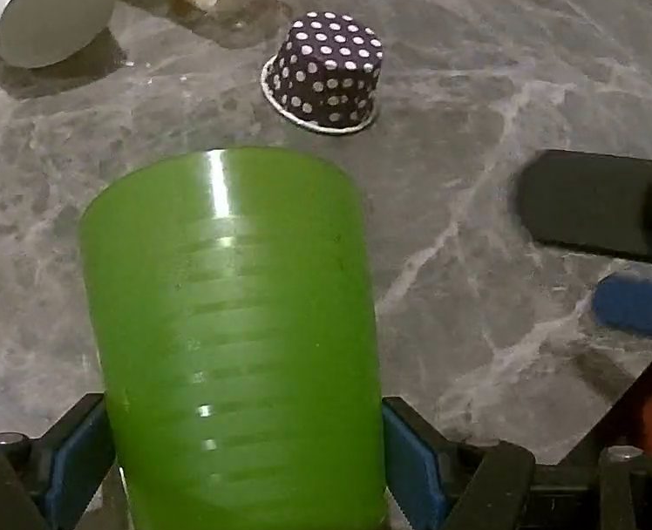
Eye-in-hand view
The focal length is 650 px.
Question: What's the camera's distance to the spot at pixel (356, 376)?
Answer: Roughly 0.130 meters.

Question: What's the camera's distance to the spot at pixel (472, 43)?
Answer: Roughly 0.322 meters.

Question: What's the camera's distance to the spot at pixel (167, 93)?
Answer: Roughly 0.237 meters.

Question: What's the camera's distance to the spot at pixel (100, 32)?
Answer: Roughly 0.244 meters.

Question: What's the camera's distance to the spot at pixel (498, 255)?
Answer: Roughly 0.242 meters.

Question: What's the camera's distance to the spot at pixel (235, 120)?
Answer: Roughly 0.239 meters.

